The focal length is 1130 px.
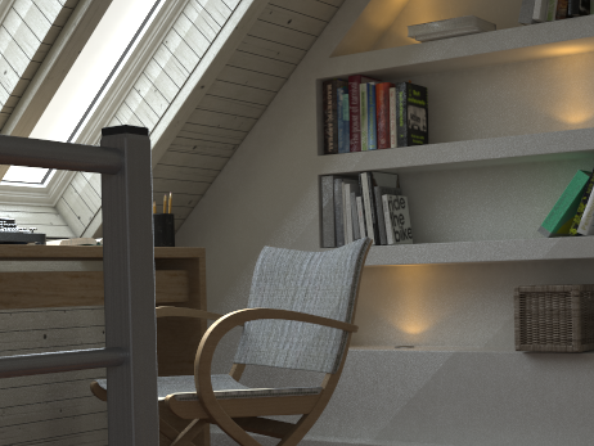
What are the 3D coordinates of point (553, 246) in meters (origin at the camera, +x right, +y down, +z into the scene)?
(0.78, 0.07, 3.46)

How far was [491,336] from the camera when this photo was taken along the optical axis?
149 inches

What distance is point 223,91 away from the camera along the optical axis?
3840 mm

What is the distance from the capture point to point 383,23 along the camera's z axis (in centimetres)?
401

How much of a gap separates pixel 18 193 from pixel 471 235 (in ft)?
5.06

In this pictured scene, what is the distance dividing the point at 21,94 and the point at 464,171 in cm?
150

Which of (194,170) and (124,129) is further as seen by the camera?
(194,170)

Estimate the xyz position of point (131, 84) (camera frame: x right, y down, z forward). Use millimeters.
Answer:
(-550, -460, 3788)

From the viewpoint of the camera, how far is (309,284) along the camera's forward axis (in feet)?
9.51

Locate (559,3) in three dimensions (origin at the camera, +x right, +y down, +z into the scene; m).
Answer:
(0.79, -0.66, 3.49)

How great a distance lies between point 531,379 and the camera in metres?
3.48

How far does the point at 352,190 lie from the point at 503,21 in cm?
74

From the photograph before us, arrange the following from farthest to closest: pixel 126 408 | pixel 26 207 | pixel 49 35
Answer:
pixel 26 207
pixel 49 35
pixel 126 408

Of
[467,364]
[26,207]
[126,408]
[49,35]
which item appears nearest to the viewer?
[126,408]

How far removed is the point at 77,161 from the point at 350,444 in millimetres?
2954

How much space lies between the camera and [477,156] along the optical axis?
3.61 metres

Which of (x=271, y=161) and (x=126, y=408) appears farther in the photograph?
(x=271, y=161)

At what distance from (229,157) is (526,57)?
3.70ft

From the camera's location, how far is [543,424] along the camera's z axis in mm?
3455

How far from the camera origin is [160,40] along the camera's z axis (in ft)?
12.2

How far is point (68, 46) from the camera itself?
3147 millimetres

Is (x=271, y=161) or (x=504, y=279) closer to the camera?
(x=504, y=279)

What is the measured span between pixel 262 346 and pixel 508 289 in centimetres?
111
